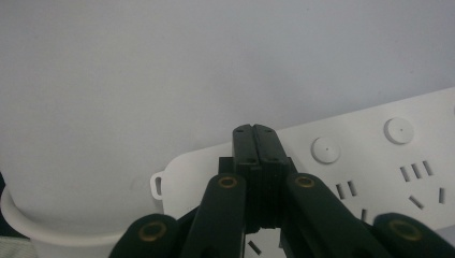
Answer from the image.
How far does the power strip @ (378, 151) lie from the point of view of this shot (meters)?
0.12 m.
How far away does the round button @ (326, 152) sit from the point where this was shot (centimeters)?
12 cm.
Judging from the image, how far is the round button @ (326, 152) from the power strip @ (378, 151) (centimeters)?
3 cm.
